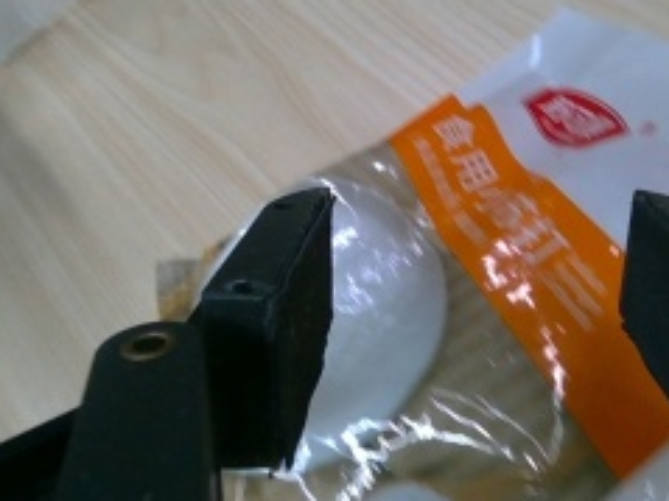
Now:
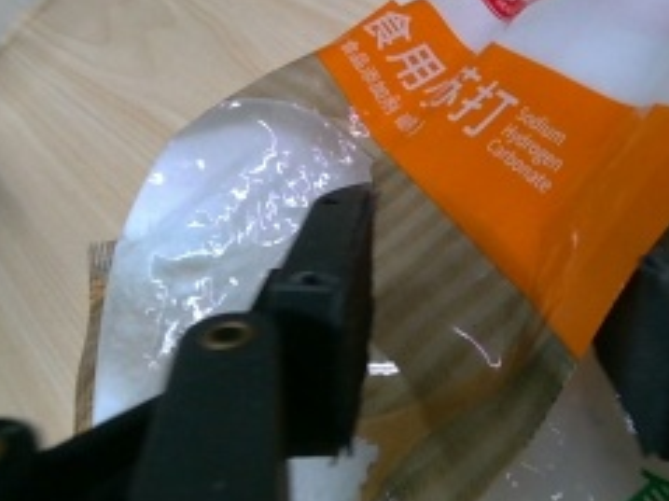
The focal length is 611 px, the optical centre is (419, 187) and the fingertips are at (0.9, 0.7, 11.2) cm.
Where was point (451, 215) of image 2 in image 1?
[512, 327]
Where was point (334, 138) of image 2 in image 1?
[404, 224]
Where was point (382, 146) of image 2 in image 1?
[445, 242]
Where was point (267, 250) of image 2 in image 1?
[352, 317]
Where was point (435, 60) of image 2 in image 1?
[490, 167]
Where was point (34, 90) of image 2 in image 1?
[84, 86]
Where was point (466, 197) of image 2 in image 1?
[522, 315]
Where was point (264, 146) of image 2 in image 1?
[346, 223]
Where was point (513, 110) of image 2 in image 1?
[564, 251]
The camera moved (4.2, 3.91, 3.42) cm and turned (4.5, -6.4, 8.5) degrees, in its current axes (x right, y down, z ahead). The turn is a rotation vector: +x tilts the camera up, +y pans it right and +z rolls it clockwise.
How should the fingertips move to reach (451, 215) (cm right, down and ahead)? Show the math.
Same point in image 1: (512, 327)
Lens distortion: small
Without the rotation = (512, 327) rotated by (-4.5, 6.4, -8.5) degrees = (610, 361)
Parallax in x = 610 - 451 = 159 px
Pixels from centre = 610 - 419 = 191 px
Depth = (focal length * move right - pixels from centre * move ahead) / parallax = (611 * 4.2 - 191 * 3.42) / 159 = (2566.2 - 653.22) / 159 = 1912.98 / 159 = 12.0 cm
Right of the camera = (x - centre x) * depth / focal length = (451 - 419) * 12.0 / 611 = 0.6 cm
Down from the camera = (y - centre y) * depth / focal length = (215 - 187) * 12.0 / 611 = 0.5 cm
From the fingertips = (right, down, depth) - fingertips = (0.6, 0.5, 12.0) - (0.9, 0.7, 11.2) = (-0.3, -0.2, 0.8) cm
Would closing now pinch that exact spot? maybe
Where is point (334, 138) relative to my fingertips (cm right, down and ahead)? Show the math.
Same point in image 1: (404, 224)
Lens distortion: small
Without the rotation = (404, 224) rotated by (-4.5, 6.4, -8.5) degrees = (482, 269)
Parallax in x = 482 - 334 = 148 px
Pixels from centre = 482 - 419 = 63 px
Depth = (focal length * move right - pixels from centre * move ahead) / parallax = (611 * 4.2 - 63 * 3.42) / 148 = (2566.2 - 215.46) / 148 = 2350.74 / 148 = 15.9 cm
Right of the camera = (x - centre x) * depth / focal length = (334 - 419) * 15.9 / 611 = -2.2 cm
Down from the camera = (y - centre y) * depth / focal length = (138 - 187) * 15.9 / 611 = -1.3 cm
From the fingertips = (right, down, depth) - fingertips = (-2.2, -1.3, 15.9) - (0.9, 0.7, 11.2) = (-3.1, -2.0, 4.7) cm
Would closing now pinch that exact spot? no
